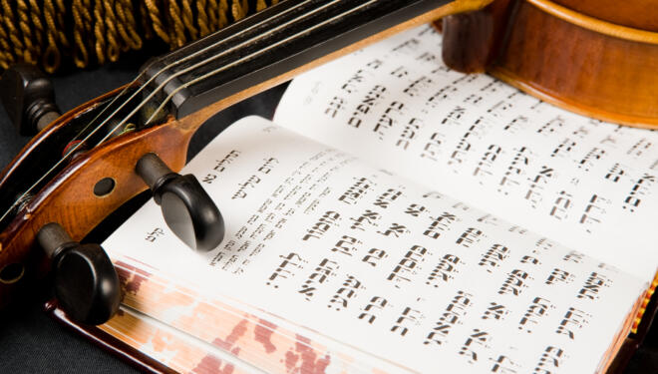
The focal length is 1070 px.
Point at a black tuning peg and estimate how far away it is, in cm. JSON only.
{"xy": [81, 276], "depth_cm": 32.1}
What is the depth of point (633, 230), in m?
0.381
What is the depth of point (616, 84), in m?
0.427
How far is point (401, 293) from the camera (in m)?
0.340
